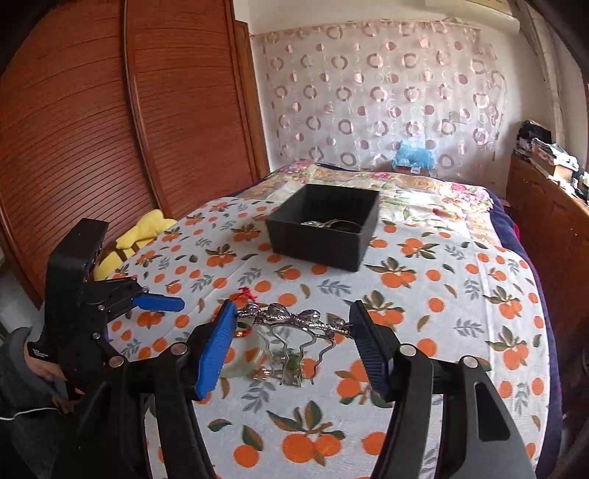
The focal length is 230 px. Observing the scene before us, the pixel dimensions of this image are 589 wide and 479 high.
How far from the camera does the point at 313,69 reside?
160.9 cm

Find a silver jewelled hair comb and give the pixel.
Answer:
[294, 319]

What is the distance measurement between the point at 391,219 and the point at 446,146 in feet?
4.386

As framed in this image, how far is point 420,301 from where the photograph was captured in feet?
0.717

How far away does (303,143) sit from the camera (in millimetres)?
2139

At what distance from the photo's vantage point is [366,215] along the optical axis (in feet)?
1.112

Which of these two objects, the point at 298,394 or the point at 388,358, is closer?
the point at 388,358

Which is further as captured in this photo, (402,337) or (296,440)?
(402,337)

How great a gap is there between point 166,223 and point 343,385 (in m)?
0.747

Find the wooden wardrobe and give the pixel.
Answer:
[110, 110]

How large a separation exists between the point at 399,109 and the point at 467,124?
0.631m

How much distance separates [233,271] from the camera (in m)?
0.307

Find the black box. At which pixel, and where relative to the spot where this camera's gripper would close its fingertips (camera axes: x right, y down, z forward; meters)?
[323,229], offset (0.034, -0.058, 0.129)

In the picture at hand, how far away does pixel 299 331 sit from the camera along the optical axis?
21.8cm

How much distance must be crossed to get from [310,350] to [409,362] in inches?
5.76

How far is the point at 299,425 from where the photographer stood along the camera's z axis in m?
0.140

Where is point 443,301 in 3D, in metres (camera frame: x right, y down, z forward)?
(0.170, 0.060, 0.211)

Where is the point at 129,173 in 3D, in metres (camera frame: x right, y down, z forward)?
(-0.687, -0.314, 0.727)

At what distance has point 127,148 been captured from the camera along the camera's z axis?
0.684 m

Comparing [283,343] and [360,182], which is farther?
[360,182]
